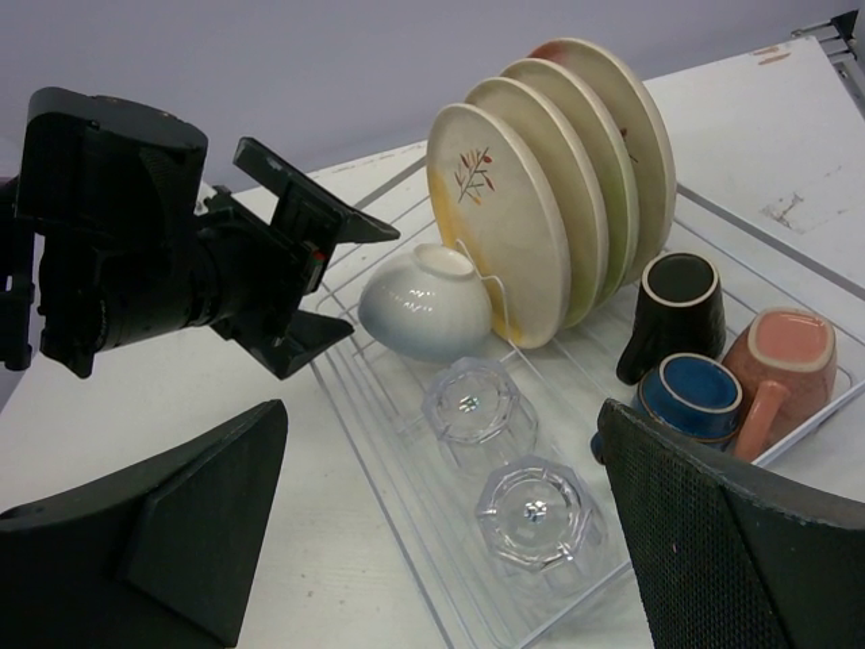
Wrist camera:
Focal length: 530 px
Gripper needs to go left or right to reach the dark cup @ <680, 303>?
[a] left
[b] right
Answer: b
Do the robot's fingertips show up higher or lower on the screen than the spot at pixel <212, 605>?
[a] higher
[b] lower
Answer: a
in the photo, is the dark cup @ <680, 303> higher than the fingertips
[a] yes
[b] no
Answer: a
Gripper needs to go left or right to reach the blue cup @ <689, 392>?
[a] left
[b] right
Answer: b
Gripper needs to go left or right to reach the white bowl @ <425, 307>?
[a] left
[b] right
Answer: a
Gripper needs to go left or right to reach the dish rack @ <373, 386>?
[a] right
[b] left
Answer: b
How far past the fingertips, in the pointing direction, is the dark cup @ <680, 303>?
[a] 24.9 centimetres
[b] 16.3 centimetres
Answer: b
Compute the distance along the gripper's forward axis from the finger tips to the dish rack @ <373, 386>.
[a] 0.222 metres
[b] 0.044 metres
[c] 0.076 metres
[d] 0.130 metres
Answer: a
